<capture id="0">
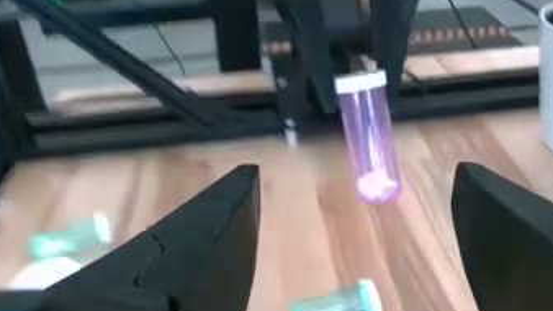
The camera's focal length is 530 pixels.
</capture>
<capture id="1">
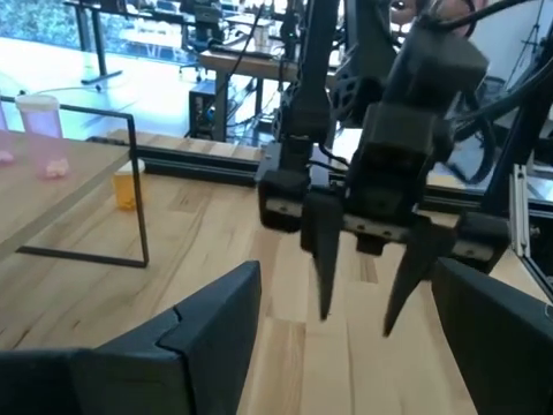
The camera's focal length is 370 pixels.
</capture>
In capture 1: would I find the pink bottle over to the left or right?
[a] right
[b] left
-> b
